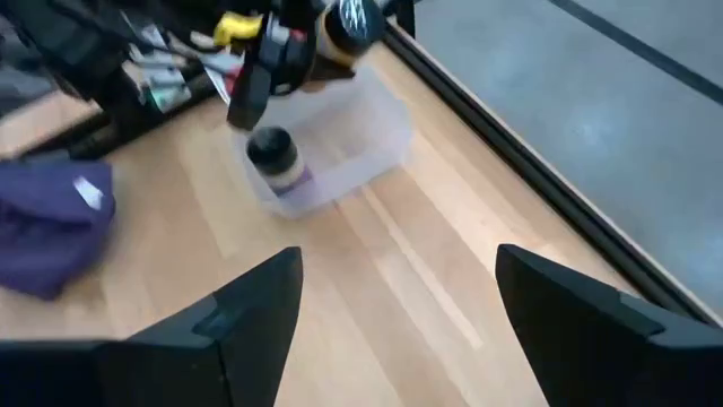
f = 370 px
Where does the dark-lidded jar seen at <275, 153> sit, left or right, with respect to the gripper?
Left.
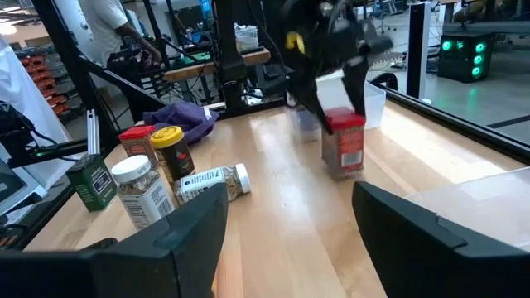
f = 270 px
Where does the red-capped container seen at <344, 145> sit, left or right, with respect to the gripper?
Right.
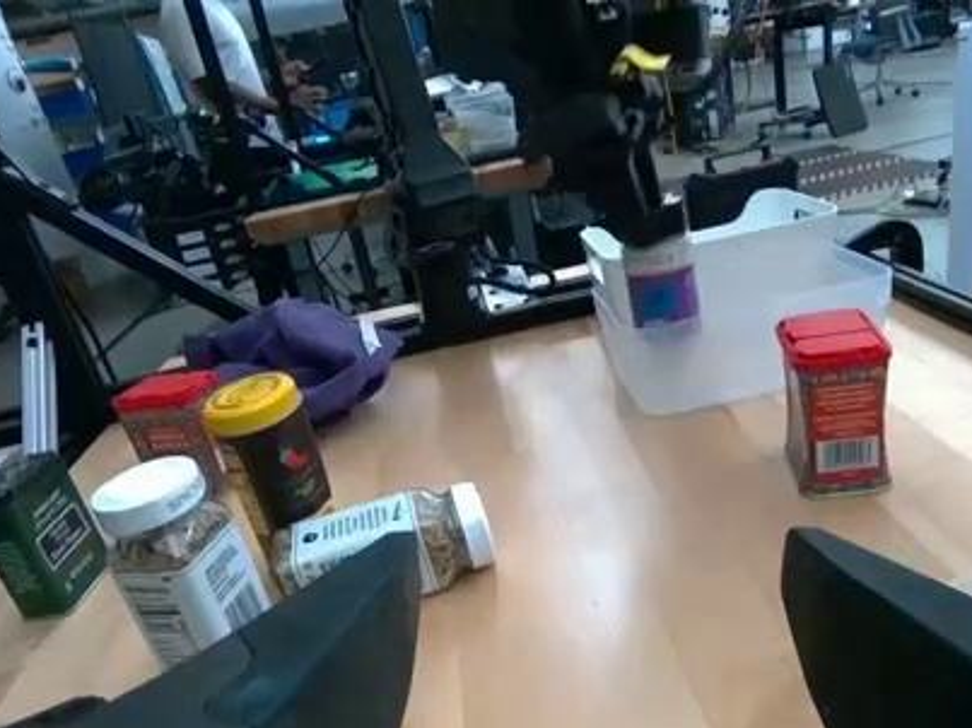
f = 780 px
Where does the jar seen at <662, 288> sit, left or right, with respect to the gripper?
Right.
